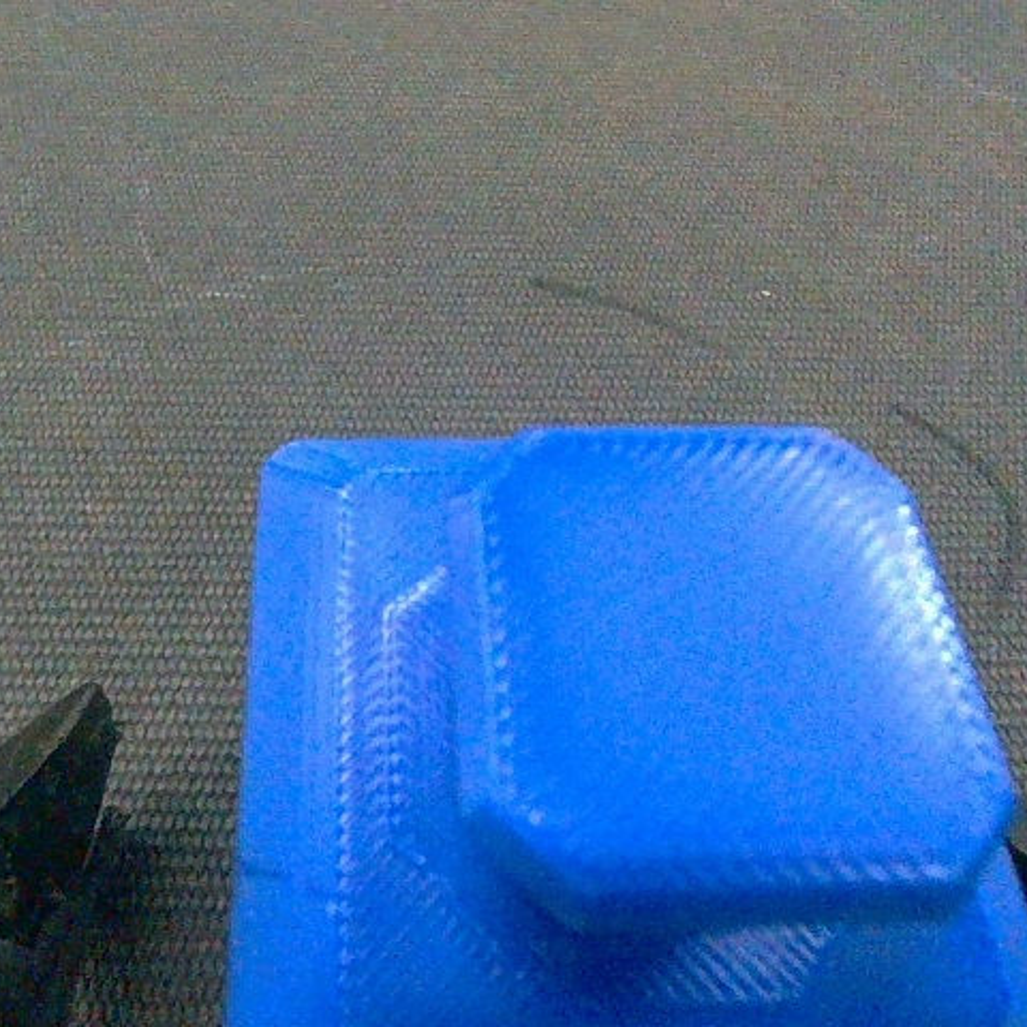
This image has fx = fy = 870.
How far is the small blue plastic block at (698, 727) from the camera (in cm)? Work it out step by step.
Actual size: about 4.9 cm
Edge pixels: (247, 727), (991, 727)
Apparent size = 991 - 247 = 744 px
Distance = focal length * actual size / apparent size = 870 * 4.9 / 744 = 5.7 cm
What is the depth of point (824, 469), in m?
0.06
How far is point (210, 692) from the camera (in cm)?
11.9
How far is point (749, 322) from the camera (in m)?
0.16
